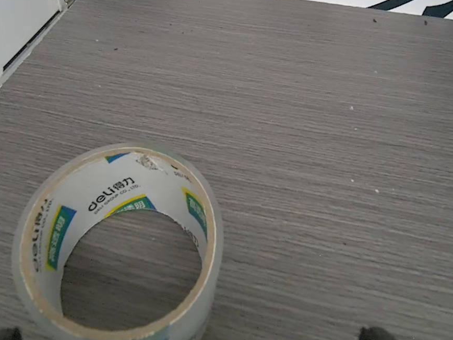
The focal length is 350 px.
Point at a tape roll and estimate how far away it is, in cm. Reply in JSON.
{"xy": [122, 178], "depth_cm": 18.7}
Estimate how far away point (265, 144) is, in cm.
25.0
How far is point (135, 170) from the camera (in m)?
0.18
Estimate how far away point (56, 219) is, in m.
0.17
